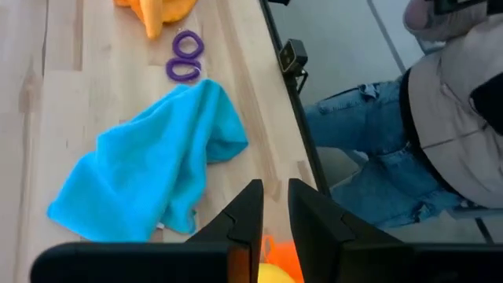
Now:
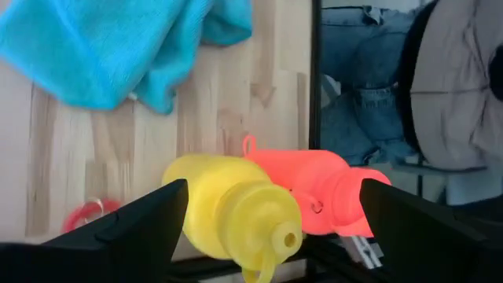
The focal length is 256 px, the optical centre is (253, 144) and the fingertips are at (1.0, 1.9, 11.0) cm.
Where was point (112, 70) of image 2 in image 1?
[142, 212]
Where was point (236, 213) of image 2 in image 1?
out of view
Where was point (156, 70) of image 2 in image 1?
[176, 199]
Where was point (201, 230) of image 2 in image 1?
out of view
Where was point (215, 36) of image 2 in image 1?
[218, 154]
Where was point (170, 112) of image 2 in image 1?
[194, 229]
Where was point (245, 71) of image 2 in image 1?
[250, 174]
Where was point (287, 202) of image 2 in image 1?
out of view
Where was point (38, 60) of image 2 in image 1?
[86, 220]
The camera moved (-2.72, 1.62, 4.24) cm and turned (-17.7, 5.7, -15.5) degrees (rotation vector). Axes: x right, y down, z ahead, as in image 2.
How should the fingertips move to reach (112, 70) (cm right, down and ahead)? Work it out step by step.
Match in image 1: (142, 212)
Lens distortion: small, but the shift is too small to rely on once the turn is undone
Depth by eye: about 23.0 cm
Right of the camera = (x - centre x) * depth / focal length = (112 - 253) * 23.0 / 256 = -12.7 cm
Down from the camera = (y - centre y) * depth / focal length = (70 - 144) * 23.0 / 256 = -6.6 cm
Offset = (right, down, depth) - fingertips = (-12.7, -6.6, 23.0) - (1.0, 1.9, 11.0) = (-13.7, -8.5, 12.0) cm
Is that point where the fingertips would close? no
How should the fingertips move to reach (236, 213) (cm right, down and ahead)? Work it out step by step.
Match in image 1: out of view, so can't triangulate
Depth by eye: about 12.9 cm
Right of the camera = (x - centre x) * depth / focal length = (236 - 253) * 12.9 / 256 = -0.9 cm
Down from the camera = (y - centre y) * depth / focal length = (213 - 144) * 12.9 / 256 = 3.5 cm
Offset = (right, down, depth) - fingertips = (-0.9, 3.5, 12.9) - (1.0, 1.9, 11.0) = (-1.9, 1.6, 1.9) cm
Is that point where the fingertips would close? no
